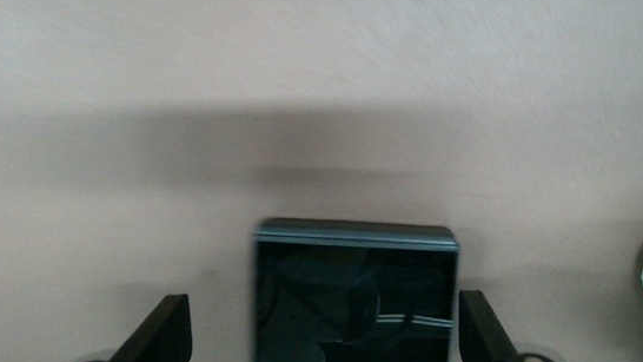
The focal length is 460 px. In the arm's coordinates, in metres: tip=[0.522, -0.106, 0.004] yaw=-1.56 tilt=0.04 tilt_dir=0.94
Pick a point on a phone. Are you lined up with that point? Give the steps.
Phone: at (353, 304)
Spot straight below the gripper: (324, 301)
Gap right in the image: about 0.010 m
Gap up in the image: about 0.001 m
Image right, in the arm's axes = (cos(yaw), sin(yaw)) = (cos(-1.56), sin(-1.56)) = (0.011, -1.000)
Image up, in the arm's axes = (-sin(yaw), cos(yaw)) = (1.000, 0.011)
Move = gap right * image right + gap up * image up = 0.010 * (0.011, -1.000) + 0.001 * (1.000, 0.011) = (0.001, -0.010) m
Target = tip + move = (0.522, -0.106) + (0.001, -0.010) = (0.523, -0.116) m
Length of the move = sqrt(0.001^2 + (-0.010)^2) = 0.010 m
Lined up (within 0.02 m)? 0.010 < 0.02, so yes
